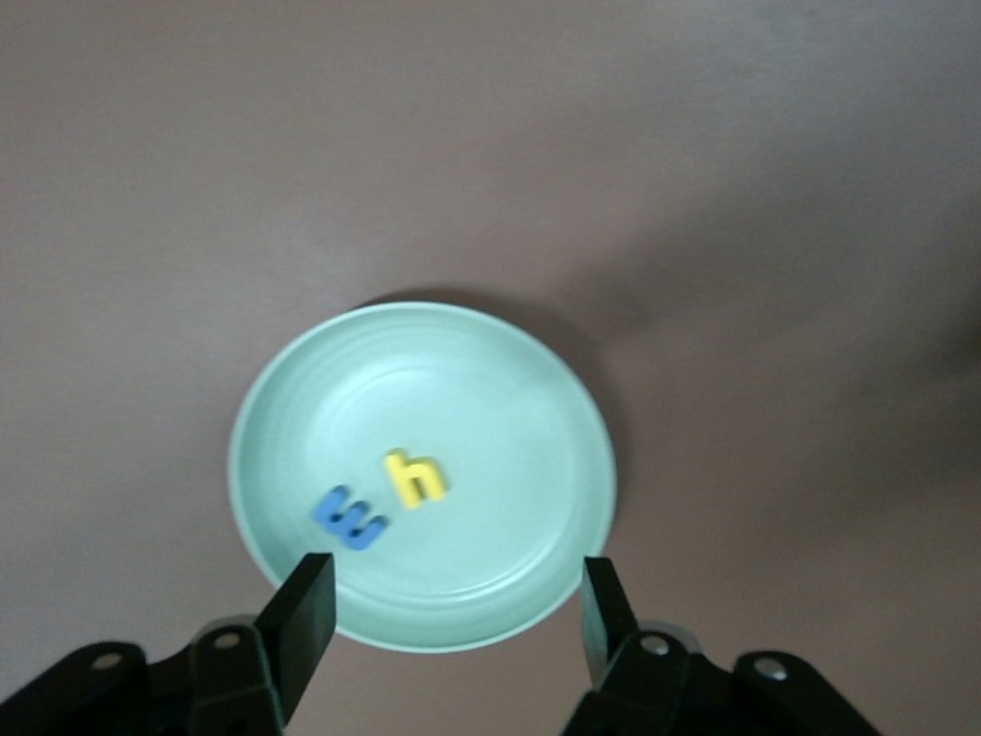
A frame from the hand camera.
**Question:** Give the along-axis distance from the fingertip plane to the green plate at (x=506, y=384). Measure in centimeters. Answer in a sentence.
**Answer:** The forward offset of the green plate at (x=506, y=384) from the gripper's fingertips along the tool axis is 15.3 centimeters.

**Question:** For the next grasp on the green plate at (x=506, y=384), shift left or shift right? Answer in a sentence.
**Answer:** Horizontally, the green plate at (x=506, y=384) is offset from the gripper to the right.

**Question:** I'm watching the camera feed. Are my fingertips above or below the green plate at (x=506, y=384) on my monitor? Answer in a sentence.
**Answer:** In the image, the fingertips are below the green plate at (x=506, y=384).

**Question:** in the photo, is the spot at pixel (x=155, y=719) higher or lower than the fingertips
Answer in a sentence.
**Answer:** The spot at pixel (x=155, y=719) is lower in the photo.

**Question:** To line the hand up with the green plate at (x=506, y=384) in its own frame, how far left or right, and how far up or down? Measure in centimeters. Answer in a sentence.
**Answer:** The sideways and vertical offset from the gripper's axis to the green plate at (x=506, y=384) is 1.6 centimeters to the right and 4.4 centimeters up.

